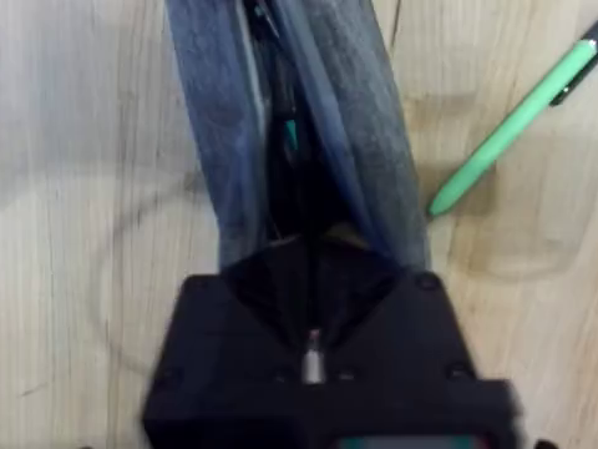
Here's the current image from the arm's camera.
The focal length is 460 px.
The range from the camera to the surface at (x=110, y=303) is 254 mm.
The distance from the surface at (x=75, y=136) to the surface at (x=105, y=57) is 43 mm.
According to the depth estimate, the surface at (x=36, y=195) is 241 mm from the camera.
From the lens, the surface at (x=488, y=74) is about 231 mm away.
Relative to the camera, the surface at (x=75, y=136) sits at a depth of 235 mm.
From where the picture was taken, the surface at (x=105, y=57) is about 228 mm away.
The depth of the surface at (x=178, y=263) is 250 mm.
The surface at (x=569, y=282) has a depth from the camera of 255 mm.
